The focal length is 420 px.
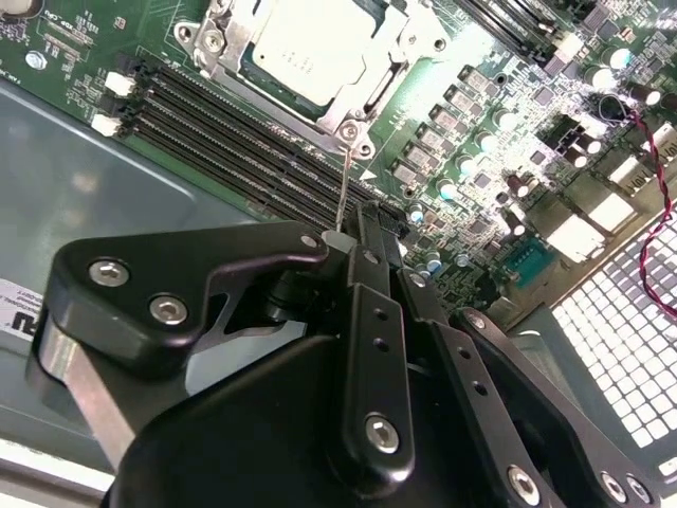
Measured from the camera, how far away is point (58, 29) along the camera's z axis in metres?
0.178

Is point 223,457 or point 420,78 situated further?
point 420,78

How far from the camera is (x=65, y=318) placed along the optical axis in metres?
0.069

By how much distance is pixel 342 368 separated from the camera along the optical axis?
0.077 meters

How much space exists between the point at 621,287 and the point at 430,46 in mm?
133

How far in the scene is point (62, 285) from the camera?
6.8cm

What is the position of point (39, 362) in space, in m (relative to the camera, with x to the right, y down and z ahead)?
(-0.055, 0.021, 0.077)

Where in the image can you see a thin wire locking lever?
(344,182)

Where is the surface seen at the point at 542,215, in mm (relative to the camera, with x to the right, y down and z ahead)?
(102, -18, 208)

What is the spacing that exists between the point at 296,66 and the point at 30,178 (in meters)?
0.143

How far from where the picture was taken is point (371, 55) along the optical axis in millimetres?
176

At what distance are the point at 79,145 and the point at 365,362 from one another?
0.186 m

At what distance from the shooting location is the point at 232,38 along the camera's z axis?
0.173m

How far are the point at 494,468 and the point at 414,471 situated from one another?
1.3 cm

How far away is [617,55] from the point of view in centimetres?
17.3

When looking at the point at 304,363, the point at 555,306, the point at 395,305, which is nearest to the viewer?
the point at 304,363

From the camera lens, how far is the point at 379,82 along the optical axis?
0.182 meters

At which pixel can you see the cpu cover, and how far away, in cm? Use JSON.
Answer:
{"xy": [360, 79], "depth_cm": 18.1}

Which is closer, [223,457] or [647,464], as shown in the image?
[223,457]
